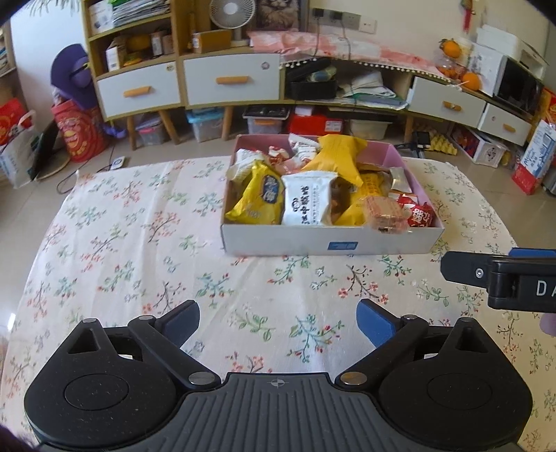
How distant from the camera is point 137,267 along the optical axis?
0.269 metres

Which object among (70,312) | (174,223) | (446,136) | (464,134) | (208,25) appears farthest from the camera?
(446,136)

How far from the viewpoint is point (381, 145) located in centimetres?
38.5

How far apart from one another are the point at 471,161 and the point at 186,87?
4.898 ft

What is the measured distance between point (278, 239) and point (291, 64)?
852 mm

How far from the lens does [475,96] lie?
0.831 m

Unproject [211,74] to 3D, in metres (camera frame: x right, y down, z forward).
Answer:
(-0.251, -0.622, 0.806)

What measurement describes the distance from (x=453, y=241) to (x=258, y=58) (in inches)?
34.53

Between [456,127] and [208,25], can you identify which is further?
[456,127]

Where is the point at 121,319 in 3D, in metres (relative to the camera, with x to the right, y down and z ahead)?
(-0.164, 0.083, 0.226)

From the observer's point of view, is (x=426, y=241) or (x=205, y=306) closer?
(x=205, y=306)

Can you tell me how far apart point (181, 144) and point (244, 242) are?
0.986 metres

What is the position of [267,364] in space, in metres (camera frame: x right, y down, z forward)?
(-0.010, 0.108, 0.208)

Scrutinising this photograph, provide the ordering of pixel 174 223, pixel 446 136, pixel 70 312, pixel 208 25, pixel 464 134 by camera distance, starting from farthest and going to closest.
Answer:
pixel 446 136, pixel 464 134, pixel 208 25, pixel 174 223, pixel 70 312

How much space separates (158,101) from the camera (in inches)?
33.76

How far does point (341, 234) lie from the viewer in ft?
0.842

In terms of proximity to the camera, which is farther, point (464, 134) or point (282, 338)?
point (464, 134)

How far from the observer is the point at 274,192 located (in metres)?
0.279

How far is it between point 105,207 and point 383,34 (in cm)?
134.8

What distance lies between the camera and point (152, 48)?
77.7 centimetres

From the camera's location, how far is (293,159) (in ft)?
1.067

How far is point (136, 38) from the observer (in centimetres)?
71.9

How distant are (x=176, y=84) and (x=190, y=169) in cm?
69.7
